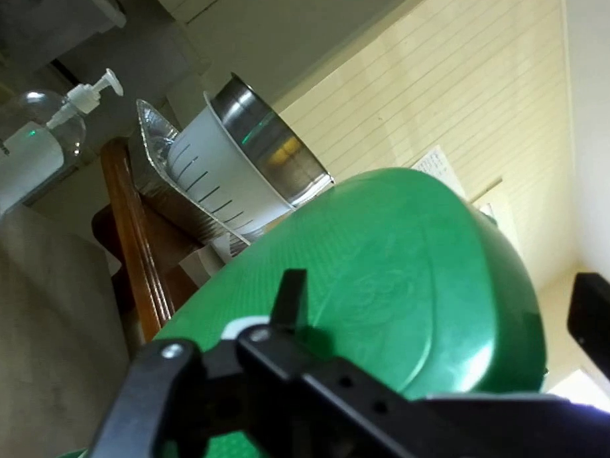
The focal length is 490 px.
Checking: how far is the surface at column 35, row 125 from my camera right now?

60.6 cm from the camera.

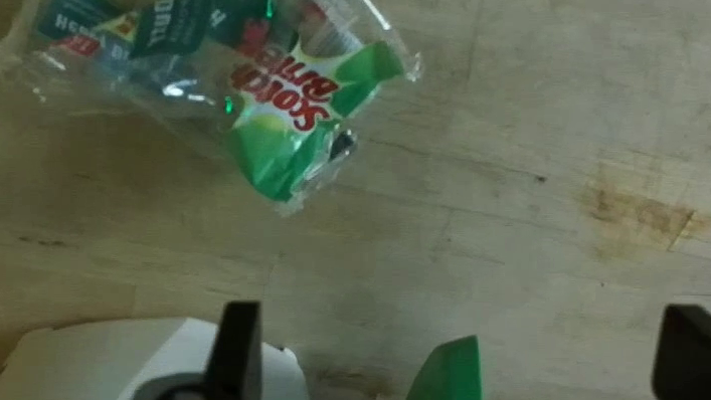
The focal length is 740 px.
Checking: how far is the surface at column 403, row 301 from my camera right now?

34.0 cm from the camera.

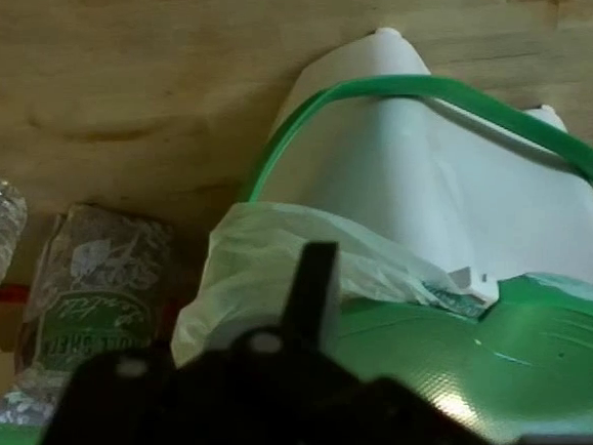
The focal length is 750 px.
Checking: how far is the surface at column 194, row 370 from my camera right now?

12.1 cm from the camera.

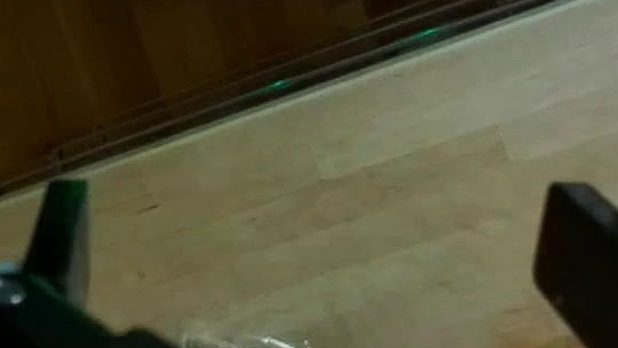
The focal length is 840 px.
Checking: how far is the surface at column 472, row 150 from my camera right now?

43.1 cm from the camera.

